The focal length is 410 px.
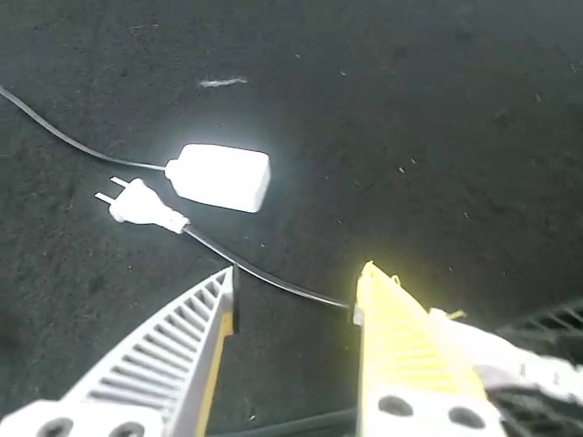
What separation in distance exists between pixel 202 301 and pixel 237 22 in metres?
0.270

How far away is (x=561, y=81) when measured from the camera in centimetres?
28.8

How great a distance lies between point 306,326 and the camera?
0.201m

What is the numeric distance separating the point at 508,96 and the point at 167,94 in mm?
230

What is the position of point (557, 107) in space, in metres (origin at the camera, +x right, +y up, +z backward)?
(0.184, 0.069, -0.276)

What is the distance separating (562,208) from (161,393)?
24.4cm

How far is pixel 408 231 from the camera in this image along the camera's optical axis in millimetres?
227

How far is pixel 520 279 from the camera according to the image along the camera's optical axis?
0.214 metres

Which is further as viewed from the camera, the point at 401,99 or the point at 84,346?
the point at 401,99

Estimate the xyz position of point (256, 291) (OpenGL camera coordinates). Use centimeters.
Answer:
(-1.2, -4.0, -20.9)

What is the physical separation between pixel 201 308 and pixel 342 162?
0.167 meters

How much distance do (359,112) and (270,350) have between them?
0.162 meters

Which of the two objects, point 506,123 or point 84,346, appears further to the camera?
point 506,123

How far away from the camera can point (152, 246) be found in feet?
0.724

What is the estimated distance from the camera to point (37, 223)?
229 millimetres

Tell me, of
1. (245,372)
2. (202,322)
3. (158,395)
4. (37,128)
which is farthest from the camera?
(37,128)

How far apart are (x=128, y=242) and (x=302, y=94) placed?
0.148 meters

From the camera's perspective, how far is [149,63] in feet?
0.968

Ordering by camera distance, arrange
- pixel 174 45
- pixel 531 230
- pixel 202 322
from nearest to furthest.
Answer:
pixel 202 322, pixel 531 230, pixel 174 45

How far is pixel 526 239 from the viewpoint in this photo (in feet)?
0.740

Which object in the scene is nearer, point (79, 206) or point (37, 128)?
point (79, 206)

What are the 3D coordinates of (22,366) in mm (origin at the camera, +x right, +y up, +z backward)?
(-119, -71, -191)

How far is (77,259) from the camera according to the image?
0.713 feet
